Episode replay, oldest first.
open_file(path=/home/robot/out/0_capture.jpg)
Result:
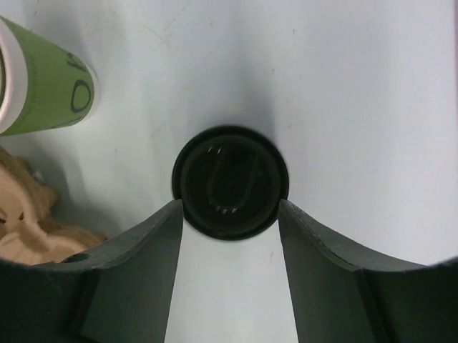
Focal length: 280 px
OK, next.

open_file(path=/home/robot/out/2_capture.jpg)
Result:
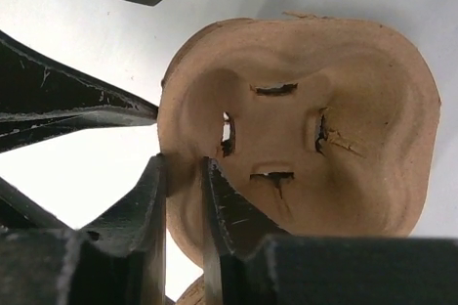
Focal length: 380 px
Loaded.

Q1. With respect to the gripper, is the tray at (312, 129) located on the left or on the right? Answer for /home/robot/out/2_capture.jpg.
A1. Right, judging by the image.

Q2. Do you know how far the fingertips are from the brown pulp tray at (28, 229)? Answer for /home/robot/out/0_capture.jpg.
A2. The fingertips are 18.5 cm from the brown pulp tray at (28, 229).

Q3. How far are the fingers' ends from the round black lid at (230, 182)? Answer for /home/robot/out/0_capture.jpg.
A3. 6.5 cm in a straight line.

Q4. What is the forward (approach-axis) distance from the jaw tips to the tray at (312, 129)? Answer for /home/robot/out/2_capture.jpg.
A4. About 2.8 cm, forward only.

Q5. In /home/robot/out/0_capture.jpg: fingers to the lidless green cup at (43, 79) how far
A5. Estimated at 14.1 cm.

